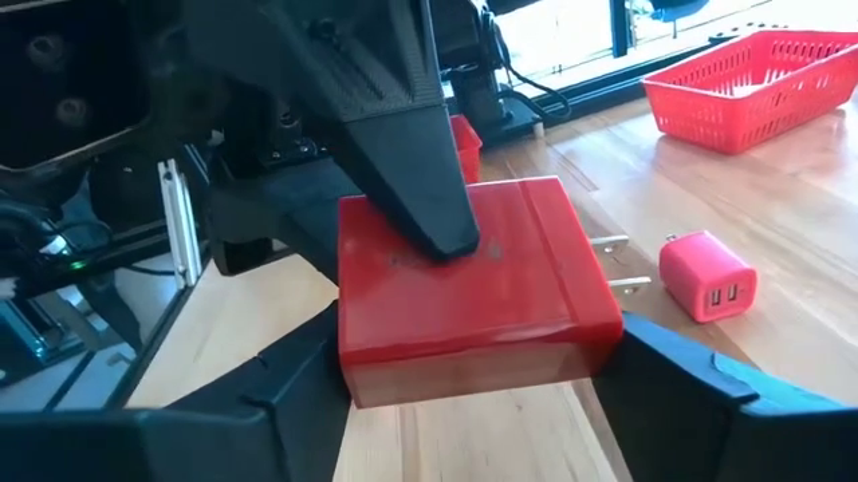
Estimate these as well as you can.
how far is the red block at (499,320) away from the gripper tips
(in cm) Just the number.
2.4
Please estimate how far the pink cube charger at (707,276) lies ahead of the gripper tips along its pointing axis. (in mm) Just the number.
112
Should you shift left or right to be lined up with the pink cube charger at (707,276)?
right
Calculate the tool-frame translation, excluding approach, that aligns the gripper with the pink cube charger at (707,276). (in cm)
right: 13.1, then down: 4.2
